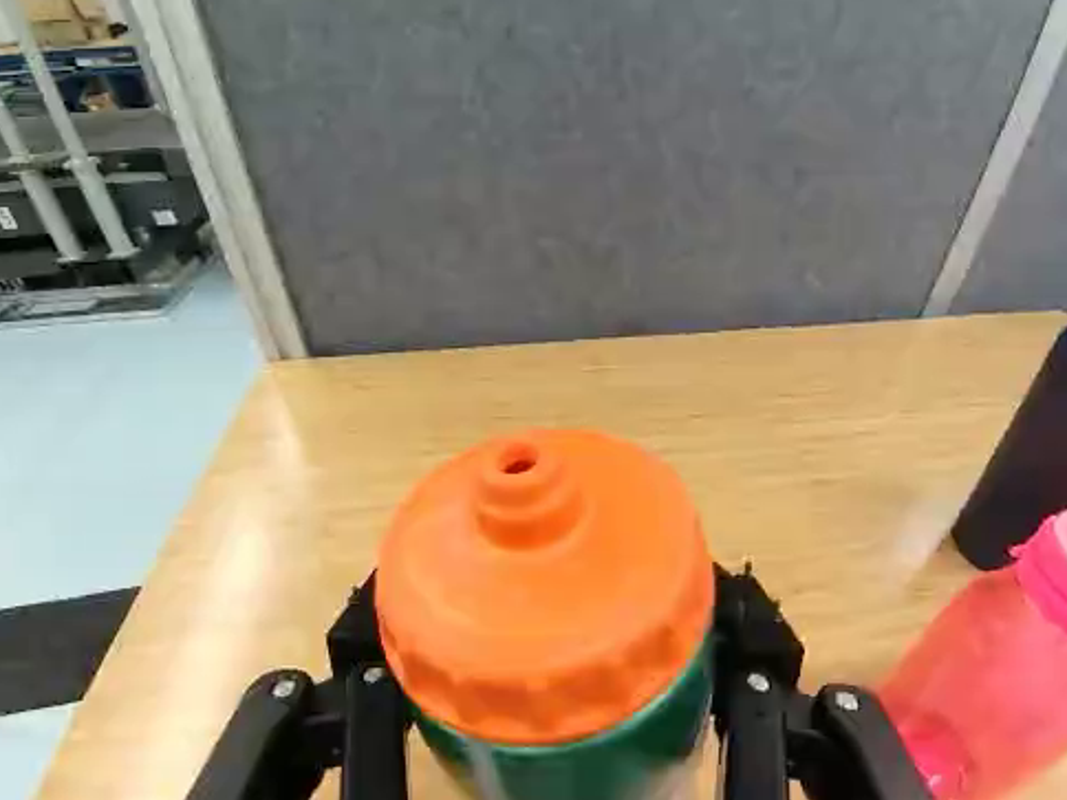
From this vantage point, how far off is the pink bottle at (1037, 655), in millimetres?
Roughly 190 mm
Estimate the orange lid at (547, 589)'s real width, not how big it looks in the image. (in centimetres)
Roughly 6.5 cm
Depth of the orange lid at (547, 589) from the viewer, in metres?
Roughly 0.090 m
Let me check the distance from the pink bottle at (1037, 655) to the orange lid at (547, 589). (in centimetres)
Roughly 21.3 cm
